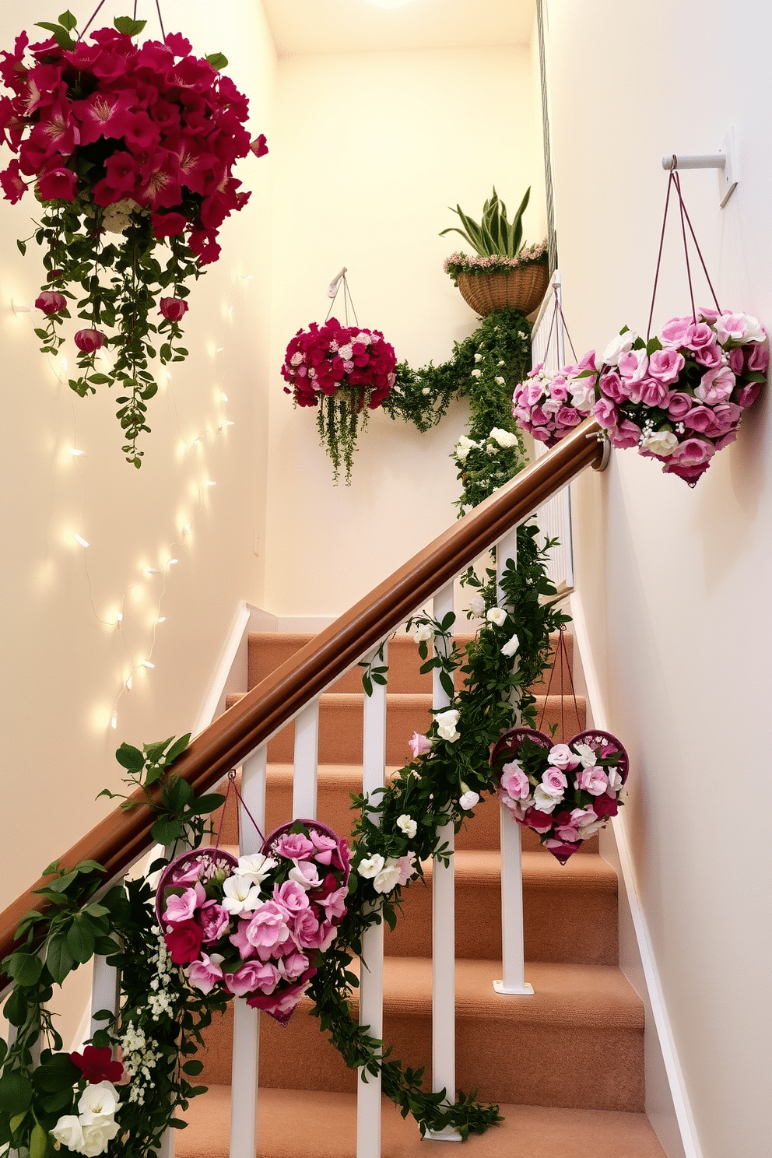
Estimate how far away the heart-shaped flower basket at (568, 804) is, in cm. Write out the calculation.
Opposite edges: (490, 762), (628, 762)
Physical size ≈ 27.7 cm
Size in pixels = 628 - 490 = 138 px
Focal length ≈ 870 px
Distance from the camera = focal length * physical size / size in pixels = 870 * 27.7 / 138 = 174.6 cm
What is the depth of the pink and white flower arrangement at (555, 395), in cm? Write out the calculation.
Opposite edges: (518, 424), (595, 355)
Physical size ≈ 26.5 cm
Size in pixels = sqrt((595 - 518)^2 + (424 - 355)^2) = 103 px
Distance from the camera = focal length * physical size / size in pixels = 870 * 26.5 / 103 = 223.8 cm
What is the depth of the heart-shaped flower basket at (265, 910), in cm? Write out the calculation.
Opposite edges: (283, 825), (284, 1024)
Physical size ≈ 30.0 cm
Size in pixels = sqrt((284 - 283)^2 + (1024 - 825)^2) = 199 px
Distance from the camera = focal length * physical size / size in pixels = 870 * 30.0 / 199 = 131.2 cm
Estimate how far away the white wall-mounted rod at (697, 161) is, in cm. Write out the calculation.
Opposite edges: (661, 161), (726, 160)
Physical size ≈ 9.6 cm
Size in pixels = sqrt((726 - 661)^2 + (161 - 160)^2) = 65 px
Distance from the camera = focal length * physical size / size in pixels = 870 * 9.6 / 65 = 128.5 cm
